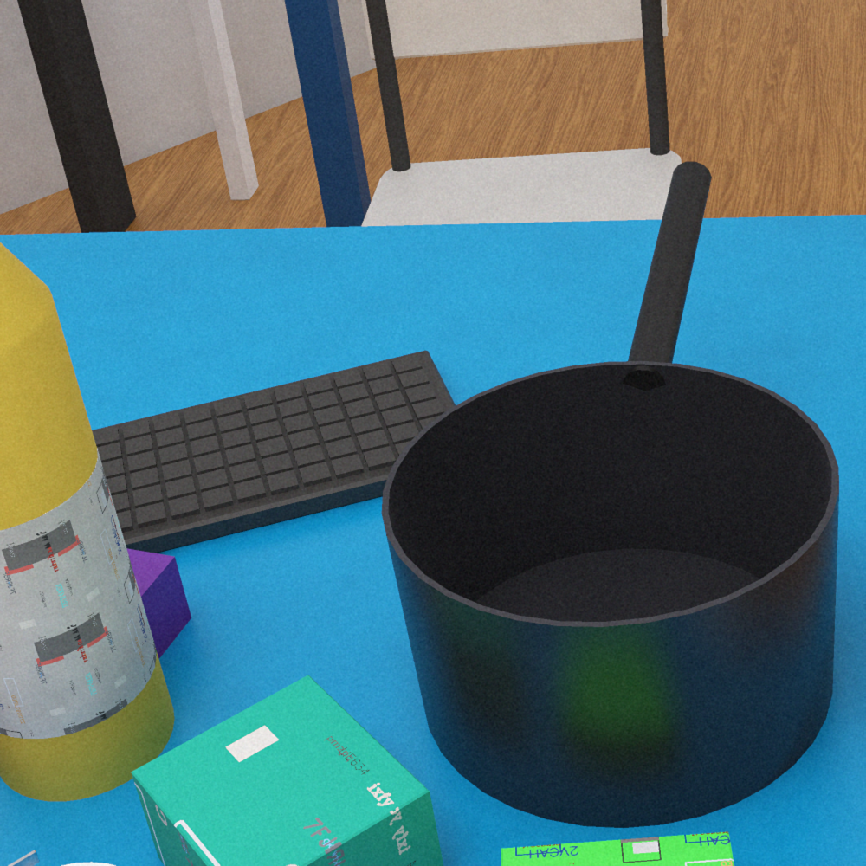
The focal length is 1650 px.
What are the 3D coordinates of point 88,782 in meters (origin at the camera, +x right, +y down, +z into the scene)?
(-0.159, 0.162, 0.764)

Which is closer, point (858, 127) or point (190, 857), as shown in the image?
point (190, 857)

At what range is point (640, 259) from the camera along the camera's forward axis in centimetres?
113.9

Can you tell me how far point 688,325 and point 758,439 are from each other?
280mm

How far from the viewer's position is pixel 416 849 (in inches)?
26.69

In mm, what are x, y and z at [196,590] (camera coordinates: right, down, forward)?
(-128, 85, 891)

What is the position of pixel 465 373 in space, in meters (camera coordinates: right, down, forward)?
(0.021, -0.037, 1.043)

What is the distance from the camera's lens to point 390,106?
2.379 m

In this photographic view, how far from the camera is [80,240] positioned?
1289mm

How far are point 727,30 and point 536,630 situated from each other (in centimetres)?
358.0

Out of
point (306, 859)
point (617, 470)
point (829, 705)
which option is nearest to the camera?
point (306, 859)

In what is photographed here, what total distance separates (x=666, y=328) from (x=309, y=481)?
230 millimetres

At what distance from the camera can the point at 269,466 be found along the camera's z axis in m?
0.952

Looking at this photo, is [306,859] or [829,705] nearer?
[306,859]

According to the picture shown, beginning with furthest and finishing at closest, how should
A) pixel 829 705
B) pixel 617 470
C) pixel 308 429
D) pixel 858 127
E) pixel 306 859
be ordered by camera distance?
1. pixel 858 127
2. pixel 308 429
3. pixel 617 470
4. pixel 829 705
5. pixel 306 859

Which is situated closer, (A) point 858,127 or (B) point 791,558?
(B) point 791,558

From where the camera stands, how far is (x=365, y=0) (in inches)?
90.90

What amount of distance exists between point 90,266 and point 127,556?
53.8 cm

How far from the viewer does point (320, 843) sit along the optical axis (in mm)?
652

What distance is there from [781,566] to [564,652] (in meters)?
0.094

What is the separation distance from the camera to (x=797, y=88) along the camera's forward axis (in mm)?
3656

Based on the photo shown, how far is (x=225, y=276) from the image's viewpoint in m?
1.202

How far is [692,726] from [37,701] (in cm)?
28.8
